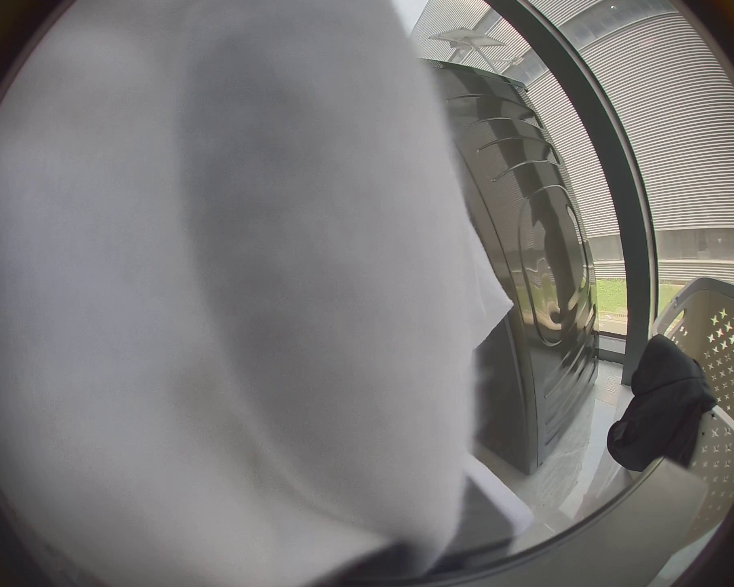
Question: Tell me which of the spot at pixel [493, 153] and the spot at pixel [561, 376] is more distant from the lens. Tell me briefly.
Answer: the spot at pixel [561, 376]

Question: I want the one farther from the camera, the spot at pixel [537, 457] or the spot at pixel [514, 205]. Answer in a sentence.
Answer: The spot at pixel [537, 457] lies farther out.

Question: depth from camera for the spot at pixel [522, 382]
In centimeters, please. Roughly is fine. Tell me briefly.
Answer: Estimated at 27 centimetres.

Question: What depth would a depth sensor at the camera report for the spot at pixel [499, 149] (centimeters)? Roughly is fine. Tell me briefly.
Answer: Estimated at 25 centimetres.

Question: Measure the straight-line distance from the spot at pixel [499, 149] to the spot at pixel [493, 153]. In centimeters, please. Roughly is fine. Tell me briefly.
Answer: Around 2 centimetres.

Question: Please give distance of the spot at pixel [518, 334] from the spot at pixel [537, 457]. In centimeters, please. Roughly is fine. Tell me briefly.
Answer: Roughly 35 centimetres in a straight line.

